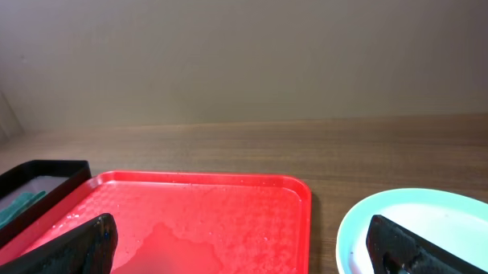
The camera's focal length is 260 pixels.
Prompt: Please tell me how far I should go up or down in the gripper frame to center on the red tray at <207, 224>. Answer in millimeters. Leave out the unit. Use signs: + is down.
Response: 192

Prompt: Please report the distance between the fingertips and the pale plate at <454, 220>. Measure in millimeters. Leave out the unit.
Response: 308

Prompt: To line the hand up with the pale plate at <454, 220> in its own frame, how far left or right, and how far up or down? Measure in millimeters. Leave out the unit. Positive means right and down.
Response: 233, 137

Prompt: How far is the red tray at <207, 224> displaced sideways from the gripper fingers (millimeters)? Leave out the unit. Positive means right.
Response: -48

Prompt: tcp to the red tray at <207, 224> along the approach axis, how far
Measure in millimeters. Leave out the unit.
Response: 198

